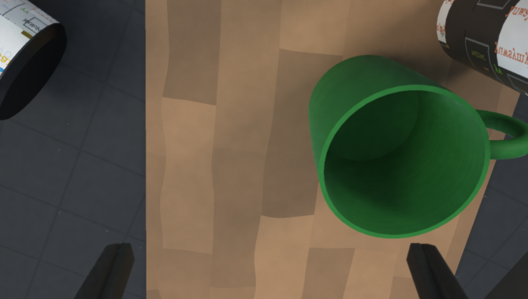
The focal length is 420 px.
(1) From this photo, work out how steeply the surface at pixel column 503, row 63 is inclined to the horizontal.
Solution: ~90°
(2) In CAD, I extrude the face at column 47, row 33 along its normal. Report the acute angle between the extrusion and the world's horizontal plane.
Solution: ~12°
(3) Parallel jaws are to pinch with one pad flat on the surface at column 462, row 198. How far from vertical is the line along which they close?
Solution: ~89°
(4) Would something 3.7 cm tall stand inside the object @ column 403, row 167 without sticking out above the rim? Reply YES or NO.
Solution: YES
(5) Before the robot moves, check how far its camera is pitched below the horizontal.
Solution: ~66°
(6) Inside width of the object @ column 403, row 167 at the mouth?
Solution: ~7.6 cm
